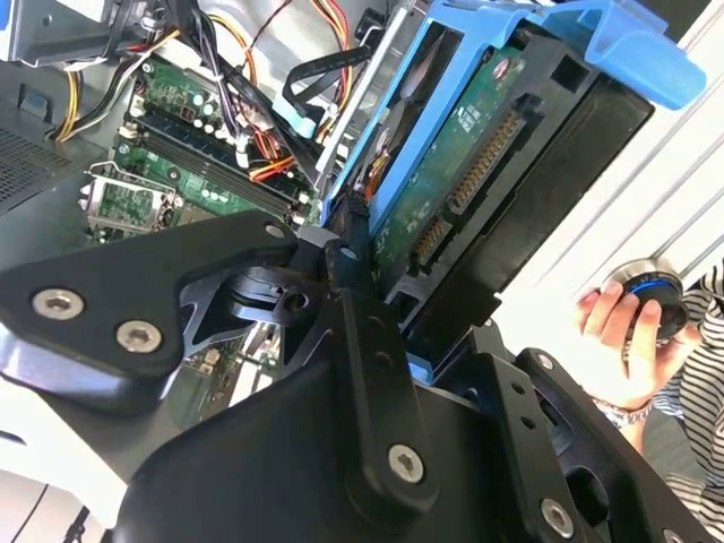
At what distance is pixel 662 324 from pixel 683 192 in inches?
4.71

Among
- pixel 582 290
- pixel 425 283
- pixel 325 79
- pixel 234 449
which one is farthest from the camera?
pixel 582 290

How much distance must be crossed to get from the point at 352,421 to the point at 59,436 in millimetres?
40

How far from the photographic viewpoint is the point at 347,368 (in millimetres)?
77

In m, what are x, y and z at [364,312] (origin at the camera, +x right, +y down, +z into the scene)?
(0.001, 0.009, 0.091)

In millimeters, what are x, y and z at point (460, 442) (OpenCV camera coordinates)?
(18, 31, 80)

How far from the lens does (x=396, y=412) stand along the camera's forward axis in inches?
2.77

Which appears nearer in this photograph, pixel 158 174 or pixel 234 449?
pixel 234 449

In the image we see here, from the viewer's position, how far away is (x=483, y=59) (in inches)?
4.55

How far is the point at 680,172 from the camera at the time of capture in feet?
1.27

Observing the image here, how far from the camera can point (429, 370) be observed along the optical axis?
120 millimetres

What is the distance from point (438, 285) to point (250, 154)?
23.5 centimetres

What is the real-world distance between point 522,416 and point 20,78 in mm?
439

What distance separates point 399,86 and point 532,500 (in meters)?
0.15

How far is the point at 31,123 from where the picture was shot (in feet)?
1.18

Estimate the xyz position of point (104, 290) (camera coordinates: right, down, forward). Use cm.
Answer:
(-4.0, 0.3, 7.0)

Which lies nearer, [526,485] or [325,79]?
[526,485]

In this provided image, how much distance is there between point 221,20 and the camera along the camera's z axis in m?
0.32

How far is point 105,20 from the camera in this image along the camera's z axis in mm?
258

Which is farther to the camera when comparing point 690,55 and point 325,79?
point 690,55

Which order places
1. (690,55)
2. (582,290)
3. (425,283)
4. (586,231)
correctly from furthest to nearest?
(582,290) → (586,231) → (690,55) → (425,283)

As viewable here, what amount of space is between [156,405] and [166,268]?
2.5 centimetres

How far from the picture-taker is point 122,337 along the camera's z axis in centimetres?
6.4
